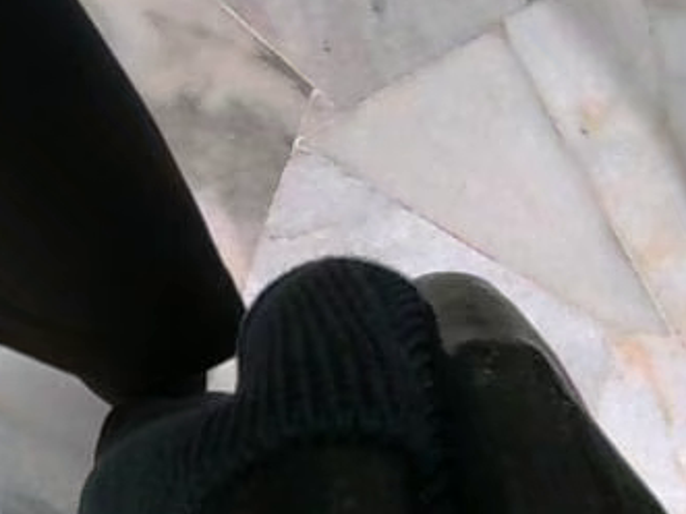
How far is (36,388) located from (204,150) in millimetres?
271

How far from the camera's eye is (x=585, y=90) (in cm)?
85.8

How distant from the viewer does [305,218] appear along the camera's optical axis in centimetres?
77.9

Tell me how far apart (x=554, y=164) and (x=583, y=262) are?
0.100m

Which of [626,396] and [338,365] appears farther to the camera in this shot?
[626,396]

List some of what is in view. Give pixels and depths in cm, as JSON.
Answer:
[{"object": "black knitted cloth", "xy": [320, 359], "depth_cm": 6.5}]

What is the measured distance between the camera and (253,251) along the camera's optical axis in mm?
762

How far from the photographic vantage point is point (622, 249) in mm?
797

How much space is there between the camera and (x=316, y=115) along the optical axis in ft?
2.698

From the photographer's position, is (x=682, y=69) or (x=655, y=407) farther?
(x=682, y=69)

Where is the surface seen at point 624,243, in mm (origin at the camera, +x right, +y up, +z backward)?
(257, 11, -799)

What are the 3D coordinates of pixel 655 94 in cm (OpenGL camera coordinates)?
(30.3, 15.7, -86.3)

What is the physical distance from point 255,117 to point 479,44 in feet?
0.778

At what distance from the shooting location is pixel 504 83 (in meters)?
0.853

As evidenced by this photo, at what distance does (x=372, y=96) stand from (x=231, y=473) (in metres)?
0.795

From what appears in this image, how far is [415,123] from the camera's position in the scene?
82.8cm

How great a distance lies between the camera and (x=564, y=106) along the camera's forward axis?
0.849 metres

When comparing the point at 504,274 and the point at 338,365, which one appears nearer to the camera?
the point at 338,365
